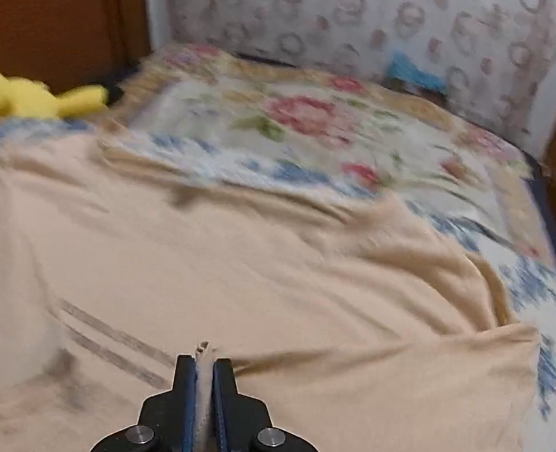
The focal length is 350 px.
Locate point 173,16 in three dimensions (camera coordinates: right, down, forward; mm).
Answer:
(-570, -1346, 1893)

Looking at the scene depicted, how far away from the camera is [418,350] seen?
0.164m

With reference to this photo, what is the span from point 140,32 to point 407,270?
224.2 cm

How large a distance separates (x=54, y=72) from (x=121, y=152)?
0.926 meters

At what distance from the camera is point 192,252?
0.644ft

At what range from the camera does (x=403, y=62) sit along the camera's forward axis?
5.444 ft

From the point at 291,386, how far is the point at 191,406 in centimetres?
7.4

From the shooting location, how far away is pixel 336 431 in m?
0.130

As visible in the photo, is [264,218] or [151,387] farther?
[264,218]

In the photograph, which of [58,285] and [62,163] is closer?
[58,285]

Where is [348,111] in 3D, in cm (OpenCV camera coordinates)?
(22.7, -35.3, 104.9)

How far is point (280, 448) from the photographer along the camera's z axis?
6.8 centimetres

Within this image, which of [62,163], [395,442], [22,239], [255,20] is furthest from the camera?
[255,20]

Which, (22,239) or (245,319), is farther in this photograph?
(22,239)

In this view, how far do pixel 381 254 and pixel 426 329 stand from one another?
51mm

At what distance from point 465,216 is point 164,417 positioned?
772 millimetres

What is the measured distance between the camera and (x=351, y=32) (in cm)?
168.7

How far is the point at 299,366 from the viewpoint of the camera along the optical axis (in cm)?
15.3

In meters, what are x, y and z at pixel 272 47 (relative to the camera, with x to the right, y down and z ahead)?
(0.014, -1.035, 1.876)

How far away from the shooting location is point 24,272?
17.1cm

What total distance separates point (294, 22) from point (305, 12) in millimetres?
91

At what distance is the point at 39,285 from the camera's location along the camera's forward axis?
166 mm

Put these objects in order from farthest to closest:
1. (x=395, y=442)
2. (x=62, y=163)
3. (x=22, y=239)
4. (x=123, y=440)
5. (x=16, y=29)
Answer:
(x=16, y=29) → (x=62, y=163) → (x=22, y=239) → (x=395, y=442) → (x=123, y=440)
